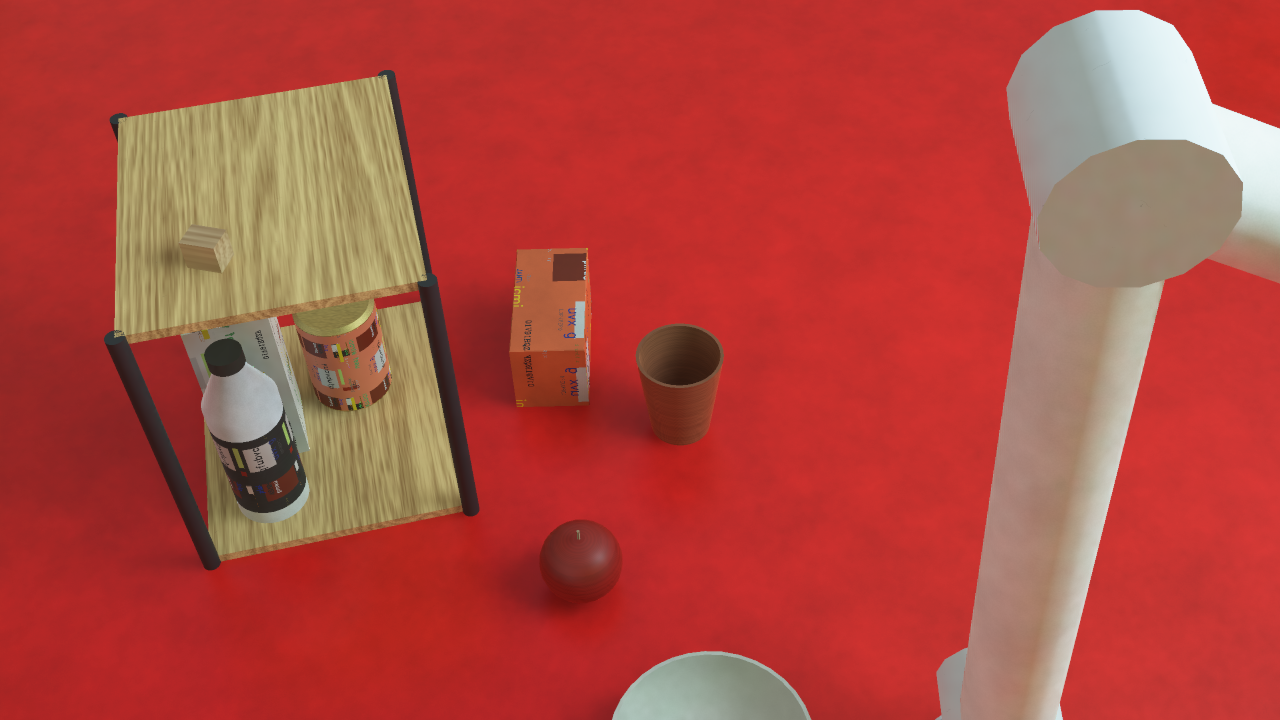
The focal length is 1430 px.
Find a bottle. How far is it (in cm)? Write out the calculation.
Position in the image: (252, 436)
Edges: (214, 442), (286, 418)
Apparent size = sqrt((286 - 214)^2 + (442 - 418)^2) = 76 px
Real size: about 6.1 cm
Distance = focal length * real size / apparent size = 1430 * 6.1 / 76 = 114.8 cm
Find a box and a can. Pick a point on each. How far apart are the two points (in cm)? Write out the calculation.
Box: at (551, 328), depth: about 131.4 cm
Can: at (345, 354), depth: about 128.4 cm
Offset across the image: about 18.5 cm
Depth offset = 131.4 - 128.4 = 3.0 cm
Straight-line distance = sqrt(offset across the image^2 + depth offset^2) = sqrt(18.5^2 + 3.0^2) = 18.7 cm
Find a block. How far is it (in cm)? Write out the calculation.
Position in the image: (206, 248)
Edges: (179, 244), (233, 253)
Apparent size = sqrt((233 - 179)^2 + (253 - 244)^2) = 55 px
Real size: about 3.9 cm
Distance = focal length * real size / apparent size = 1430 * 3.9 / 55 = 101.4 cm
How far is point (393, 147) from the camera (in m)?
1.172
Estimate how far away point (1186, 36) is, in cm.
172.7
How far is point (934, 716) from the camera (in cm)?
112.1
